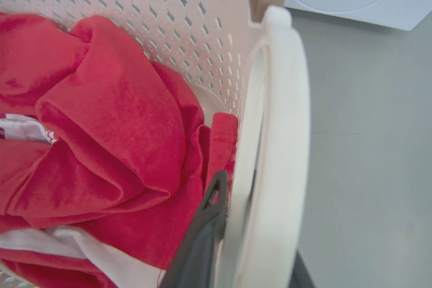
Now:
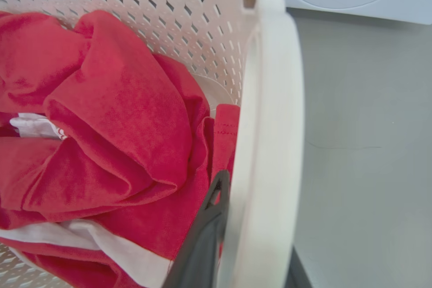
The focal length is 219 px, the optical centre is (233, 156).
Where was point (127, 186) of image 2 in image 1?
[118, 192]
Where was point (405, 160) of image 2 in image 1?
[389, 173]
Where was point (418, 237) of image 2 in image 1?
[402, 247]
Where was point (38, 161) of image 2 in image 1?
[25, 164]
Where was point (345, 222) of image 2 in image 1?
[333, 232]
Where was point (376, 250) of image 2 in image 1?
[362, 260]
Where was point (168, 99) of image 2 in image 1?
[165, 107]
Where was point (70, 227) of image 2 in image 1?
[55, 234]
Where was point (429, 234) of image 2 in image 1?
[411, 244]
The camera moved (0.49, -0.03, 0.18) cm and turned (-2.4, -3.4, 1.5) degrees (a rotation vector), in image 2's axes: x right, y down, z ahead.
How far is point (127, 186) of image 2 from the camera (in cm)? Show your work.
Same point in image 1: (118, 192)
Lens distortion: small
Without the rotation = (118, 192) rotated by (2.4, 3.4, -1.5) degrees = (136, 184)
Shift in x = 136 - 127 = 9 px, too small to triangulate
Depth by eye: about 13.3 cm
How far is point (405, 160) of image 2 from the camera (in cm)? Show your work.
Same point in image 1: (389, 173)
Lens distortion: small
Without the rotation = (389, 173) rotated by (2.4, 3.4, -1.5) degrees = (409, 160)
Shift in x = 409 - 405 = 4 px, too small to triangulate
Depth by eye: about 20.5 cm
